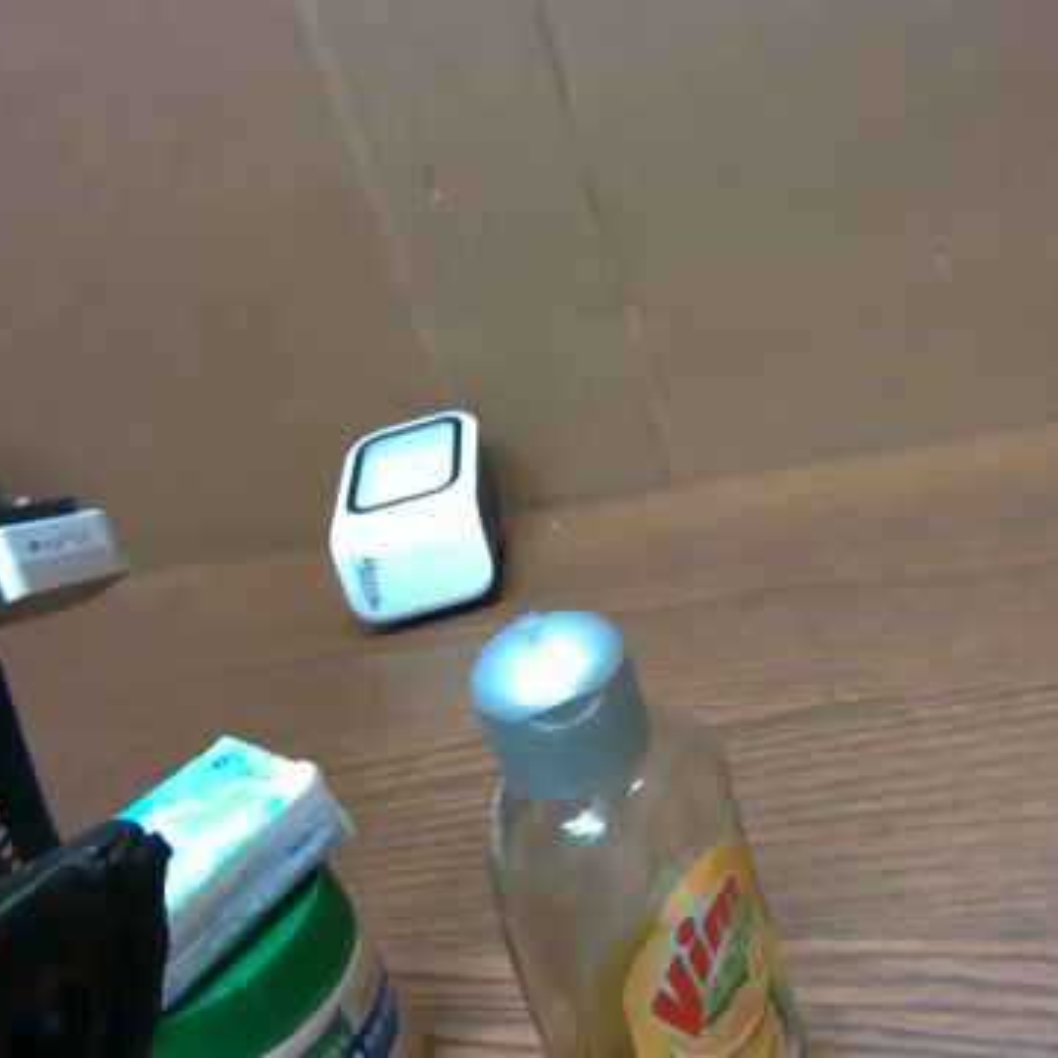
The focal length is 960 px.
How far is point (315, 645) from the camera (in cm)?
57.7
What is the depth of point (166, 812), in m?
0.239
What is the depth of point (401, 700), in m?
0.496
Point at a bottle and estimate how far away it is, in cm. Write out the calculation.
Location: (627, 891)
Opposite edges: (495, 887), (734, 815)
Span in pixels = √((734 - 495)² + (887 - 815)²) = 250 px
Physical span ≈ 5.2 cm
Depth = focal length × physical span / span in pixels = 960 × 5.2 / 250 = 20.0 cm
